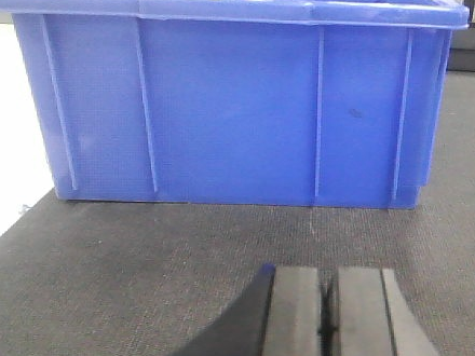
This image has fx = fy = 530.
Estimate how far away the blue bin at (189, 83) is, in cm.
41.4
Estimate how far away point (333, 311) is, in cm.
9.7
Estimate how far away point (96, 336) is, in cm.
30.8
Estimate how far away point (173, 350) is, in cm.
29.8
